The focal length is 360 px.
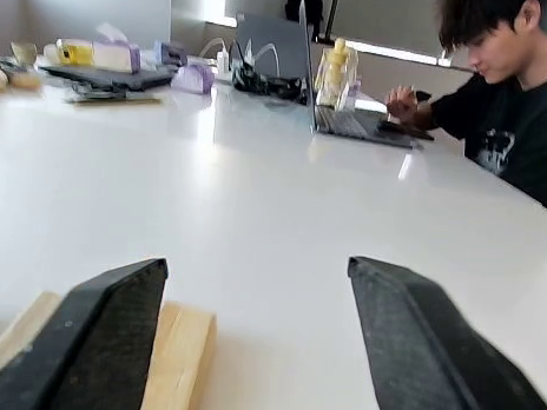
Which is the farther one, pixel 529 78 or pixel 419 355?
pixel 529 78

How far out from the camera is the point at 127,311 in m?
0.076

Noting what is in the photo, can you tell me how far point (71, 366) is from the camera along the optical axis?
5.5cm

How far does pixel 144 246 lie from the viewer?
0.884 feet

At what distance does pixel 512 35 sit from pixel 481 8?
88 millimetres

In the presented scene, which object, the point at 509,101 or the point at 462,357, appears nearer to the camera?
the point at 462,357

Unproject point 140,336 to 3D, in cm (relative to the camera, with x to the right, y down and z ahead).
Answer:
(-3.2, 3.2, 8.3)

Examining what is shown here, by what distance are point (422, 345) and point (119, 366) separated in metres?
0.059

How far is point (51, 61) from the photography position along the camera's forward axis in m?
0.868

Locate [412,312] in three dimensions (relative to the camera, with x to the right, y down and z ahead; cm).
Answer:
(2.6, 2.0, 6.6)

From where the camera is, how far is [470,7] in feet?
2.668

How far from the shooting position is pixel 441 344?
0.058m

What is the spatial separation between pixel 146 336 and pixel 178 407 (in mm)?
63

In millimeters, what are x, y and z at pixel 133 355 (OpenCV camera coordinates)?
(-32, 34, 78)

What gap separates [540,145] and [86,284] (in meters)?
0.937

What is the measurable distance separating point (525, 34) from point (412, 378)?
0.984m

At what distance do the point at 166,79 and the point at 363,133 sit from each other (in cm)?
51.0

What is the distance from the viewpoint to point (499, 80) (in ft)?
2.808

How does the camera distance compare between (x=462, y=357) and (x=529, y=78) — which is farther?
(x=529, y=78)

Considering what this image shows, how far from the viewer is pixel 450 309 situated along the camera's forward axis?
0.214ft

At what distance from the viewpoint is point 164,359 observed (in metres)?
0.150
